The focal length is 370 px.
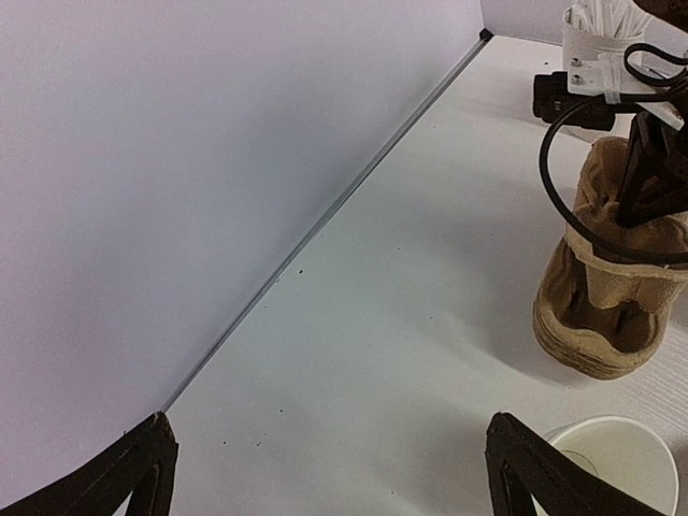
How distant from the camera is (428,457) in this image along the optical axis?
273 millimetres

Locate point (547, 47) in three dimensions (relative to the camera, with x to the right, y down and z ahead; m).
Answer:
(0.394, -0.377, 0.522)

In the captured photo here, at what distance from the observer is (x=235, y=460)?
33.0cm

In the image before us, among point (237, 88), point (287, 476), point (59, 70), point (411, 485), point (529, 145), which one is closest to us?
point (59, 70)

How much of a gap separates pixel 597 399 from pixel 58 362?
1.669ft

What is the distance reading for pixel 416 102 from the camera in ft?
1.80

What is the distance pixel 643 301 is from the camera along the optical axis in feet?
0.64

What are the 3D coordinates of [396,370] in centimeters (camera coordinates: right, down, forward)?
(5.9, 11.2, 33.0)

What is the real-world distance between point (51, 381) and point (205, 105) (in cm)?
32.4

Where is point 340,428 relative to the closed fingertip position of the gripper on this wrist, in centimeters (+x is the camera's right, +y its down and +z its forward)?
(0.6, 11.3, 22.3)

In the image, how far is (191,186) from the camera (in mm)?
340

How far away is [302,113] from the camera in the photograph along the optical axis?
40.3 cm

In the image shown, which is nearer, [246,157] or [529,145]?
[246,157]

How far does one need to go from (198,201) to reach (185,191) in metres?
0.02

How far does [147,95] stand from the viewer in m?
0.27

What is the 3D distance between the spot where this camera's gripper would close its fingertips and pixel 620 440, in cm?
16.7

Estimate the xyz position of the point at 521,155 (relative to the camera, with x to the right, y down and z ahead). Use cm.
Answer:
(24.0, -12.4, 41.4)

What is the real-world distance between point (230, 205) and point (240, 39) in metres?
0.18

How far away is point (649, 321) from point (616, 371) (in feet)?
0.15

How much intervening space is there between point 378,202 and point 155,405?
38.6 cm

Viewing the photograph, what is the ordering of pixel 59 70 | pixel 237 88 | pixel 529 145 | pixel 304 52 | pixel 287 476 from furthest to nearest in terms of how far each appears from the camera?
pixel 529 145 > pixel 304 52 > pixel 237 88 > pixel 287 476 > pixel 59 70

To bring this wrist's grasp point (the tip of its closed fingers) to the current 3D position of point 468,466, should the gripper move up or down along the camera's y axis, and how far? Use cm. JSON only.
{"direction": "down", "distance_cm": 12.6}

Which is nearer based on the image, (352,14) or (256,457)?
(256,457)

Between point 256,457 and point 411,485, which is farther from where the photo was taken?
point 256,457

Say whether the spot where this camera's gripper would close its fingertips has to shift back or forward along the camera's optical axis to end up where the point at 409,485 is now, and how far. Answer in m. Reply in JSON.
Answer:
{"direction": "forward", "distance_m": 0.171}

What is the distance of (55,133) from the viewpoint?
0.739 ft

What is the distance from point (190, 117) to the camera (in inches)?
12.24
